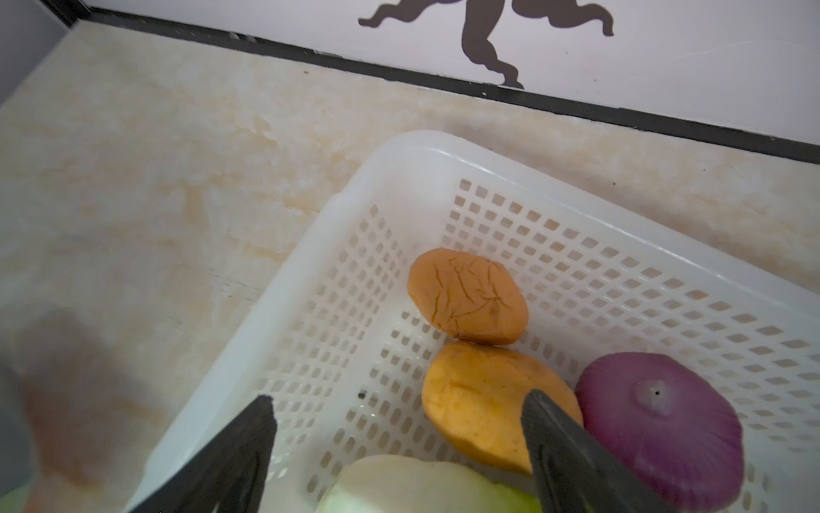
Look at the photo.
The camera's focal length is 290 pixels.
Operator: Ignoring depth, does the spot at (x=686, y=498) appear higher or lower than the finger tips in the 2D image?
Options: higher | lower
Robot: lower
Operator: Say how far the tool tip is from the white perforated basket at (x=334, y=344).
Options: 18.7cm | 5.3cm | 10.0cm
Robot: 10.0cm
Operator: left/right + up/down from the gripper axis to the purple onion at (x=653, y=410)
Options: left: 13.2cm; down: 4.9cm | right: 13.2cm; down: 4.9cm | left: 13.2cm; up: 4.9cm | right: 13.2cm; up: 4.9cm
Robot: right: 13.2cm; down: 4.9cm
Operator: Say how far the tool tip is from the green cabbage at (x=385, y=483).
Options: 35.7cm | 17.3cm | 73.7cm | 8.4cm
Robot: 8.4cm
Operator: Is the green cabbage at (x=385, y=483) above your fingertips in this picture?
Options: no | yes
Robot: no
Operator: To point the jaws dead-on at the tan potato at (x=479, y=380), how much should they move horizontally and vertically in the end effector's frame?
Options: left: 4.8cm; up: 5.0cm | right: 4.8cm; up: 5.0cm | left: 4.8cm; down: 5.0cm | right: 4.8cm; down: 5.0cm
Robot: right: 4.8cm; down: 5.0cm
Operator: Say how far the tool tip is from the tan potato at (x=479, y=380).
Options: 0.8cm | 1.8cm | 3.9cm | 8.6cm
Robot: 8.6cm
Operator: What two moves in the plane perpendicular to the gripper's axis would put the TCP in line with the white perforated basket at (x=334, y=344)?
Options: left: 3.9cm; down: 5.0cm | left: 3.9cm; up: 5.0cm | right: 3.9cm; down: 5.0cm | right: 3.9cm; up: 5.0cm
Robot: left: 3.9cm; down: 5.0cm
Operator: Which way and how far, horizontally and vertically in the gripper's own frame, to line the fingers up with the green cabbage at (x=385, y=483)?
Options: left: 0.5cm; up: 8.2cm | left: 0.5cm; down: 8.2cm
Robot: left: 0.5cm; down: 8.2cm
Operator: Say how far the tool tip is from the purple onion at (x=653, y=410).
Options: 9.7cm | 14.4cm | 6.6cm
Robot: 14.4cm
